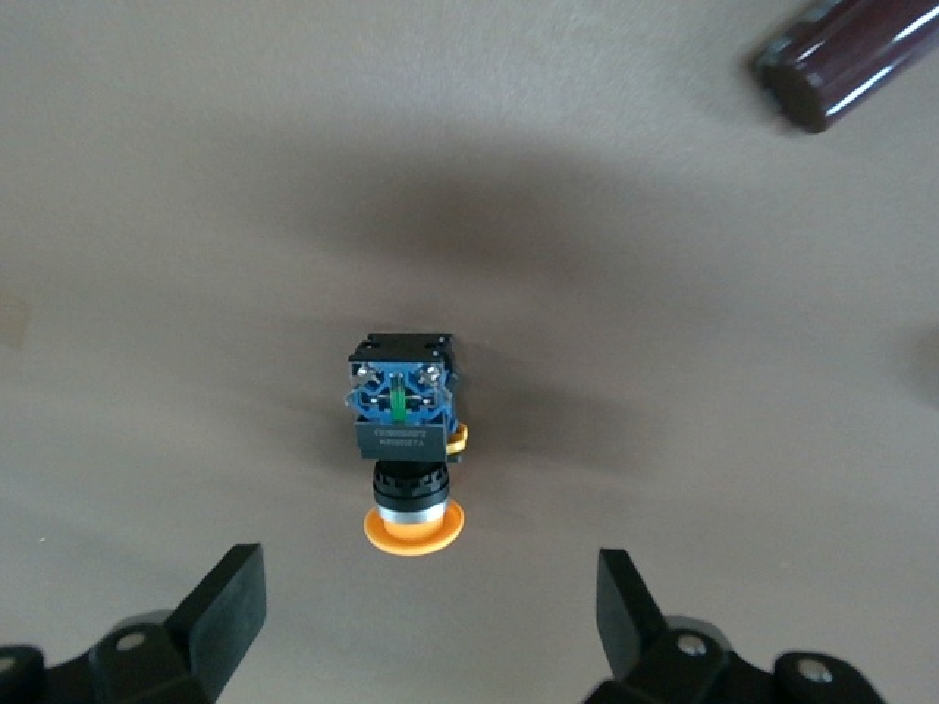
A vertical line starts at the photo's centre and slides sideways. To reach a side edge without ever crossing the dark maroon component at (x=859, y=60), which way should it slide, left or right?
left
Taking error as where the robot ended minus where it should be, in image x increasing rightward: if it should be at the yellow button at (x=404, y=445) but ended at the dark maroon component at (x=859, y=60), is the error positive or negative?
positive
